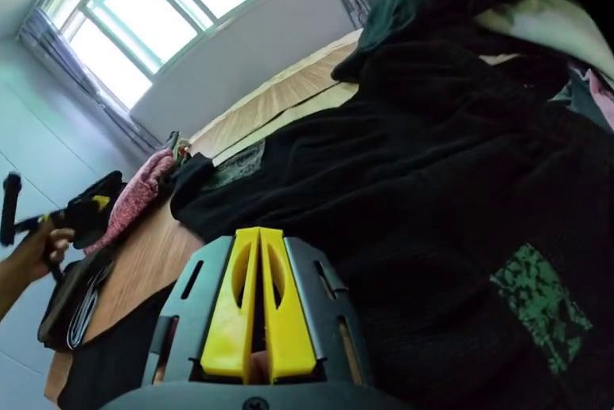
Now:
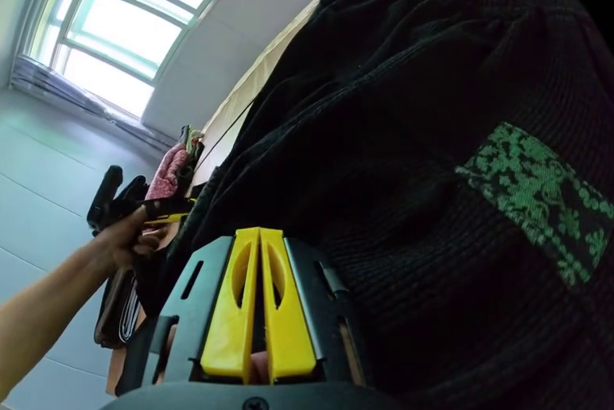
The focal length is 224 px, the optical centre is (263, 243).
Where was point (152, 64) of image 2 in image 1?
[157, 60]
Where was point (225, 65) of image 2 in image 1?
[228, 82]
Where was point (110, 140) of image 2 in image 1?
[94, 124]
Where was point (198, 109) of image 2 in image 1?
[190, 119]
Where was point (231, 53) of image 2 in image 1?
[237, 72]
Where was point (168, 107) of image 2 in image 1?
[160, 107]
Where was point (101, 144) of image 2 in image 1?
[84, 126]
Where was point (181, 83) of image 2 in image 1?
[181, 87]
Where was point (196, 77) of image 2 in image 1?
[197, 85]
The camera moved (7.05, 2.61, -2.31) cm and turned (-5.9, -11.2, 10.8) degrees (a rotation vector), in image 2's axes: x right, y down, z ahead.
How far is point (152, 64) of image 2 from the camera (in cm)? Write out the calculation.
In image 1: (157, 60)
Lens distortion: too large to triangulate
Depth ≈ 183.5 cm
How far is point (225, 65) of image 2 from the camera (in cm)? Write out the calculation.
In image 1: (228, 82)
Lens distortion: too large to triangulate
Depth ≈ 177.6 cm
